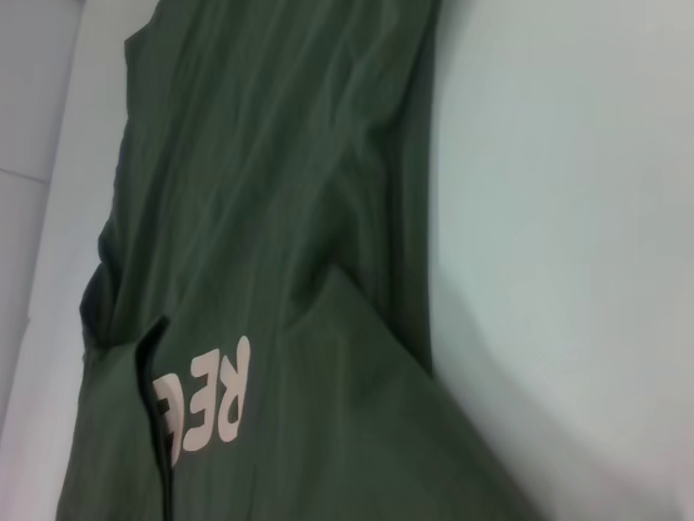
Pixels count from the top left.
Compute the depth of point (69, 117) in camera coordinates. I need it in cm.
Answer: Its depth is about 113.1 centimeters.
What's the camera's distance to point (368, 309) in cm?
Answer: Depth: 29.2 centimeters.
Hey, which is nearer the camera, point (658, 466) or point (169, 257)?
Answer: Point (658, 466) is in front.
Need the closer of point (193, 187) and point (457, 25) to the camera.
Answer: The nearer one is point (457, 25).
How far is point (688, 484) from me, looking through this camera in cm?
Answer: Depth: 19.1 centimeters.
